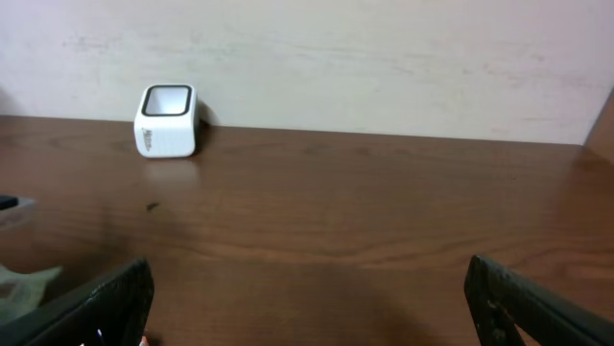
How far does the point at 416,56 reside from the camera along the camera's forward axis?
52.1 centimetres

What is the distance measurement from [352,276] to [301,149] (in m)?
0.273

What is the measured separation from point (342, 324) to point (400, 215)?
175 mm

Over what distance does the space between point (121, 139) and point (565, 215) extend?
0.688 m

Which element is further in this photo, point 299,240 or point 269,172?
point 269,172

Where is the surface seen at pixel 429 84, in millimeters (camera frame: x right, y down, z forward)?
(220, -154, 544)

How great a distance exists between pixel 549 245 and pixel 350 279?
248mm

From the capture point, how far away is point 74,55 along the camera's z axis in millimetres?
545

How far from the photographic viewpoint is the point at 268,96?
56.8cm

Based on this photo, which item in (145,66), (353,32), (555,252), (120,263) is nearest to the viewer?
(120,263)

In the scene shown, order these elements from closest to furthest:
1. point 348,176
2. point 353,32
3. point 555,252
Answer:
point 555,252, point 348,176, point 353,32

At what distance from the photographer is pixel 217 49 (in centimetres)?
53.0

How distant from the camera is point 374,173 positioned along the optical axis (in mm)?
481

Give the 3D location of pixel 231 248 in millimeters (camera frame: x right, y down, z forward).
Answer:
(-78, 82, 334)

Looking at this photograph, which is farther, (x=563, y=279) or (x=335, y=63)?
(x=335, y=63)

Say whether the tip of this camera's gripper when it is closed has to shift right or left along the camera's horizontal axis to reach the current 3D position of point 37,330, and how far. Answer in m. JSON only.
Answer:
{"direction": "left", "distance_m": 0.050}

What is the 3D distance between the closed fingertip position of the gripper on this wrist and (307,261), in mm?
235

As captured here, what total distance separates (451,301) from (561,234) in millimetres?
203

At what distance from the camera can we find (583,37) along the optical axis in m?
0.497

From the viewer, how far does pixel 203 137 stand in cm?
56.0

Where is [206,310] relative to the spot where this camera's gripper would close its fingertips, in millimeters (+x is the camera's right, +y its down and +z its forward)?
(-84, 86, 174)

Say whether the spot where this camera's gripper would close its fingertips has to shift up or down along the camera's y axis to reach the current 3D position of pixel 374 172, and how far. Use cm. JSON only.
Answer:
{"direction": "up", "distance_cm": 3.4}

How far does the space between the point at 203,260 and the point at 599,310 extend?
14.92 inches

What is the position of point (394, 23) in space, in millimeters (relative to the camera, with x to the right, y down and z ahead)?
(145, -238, 497)

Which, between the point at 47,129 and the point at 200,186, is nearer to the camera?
the point at 200,186

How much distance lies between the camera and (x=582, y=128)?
57.3 cm

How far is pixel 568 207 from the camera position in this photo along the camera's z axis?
16.81 inches
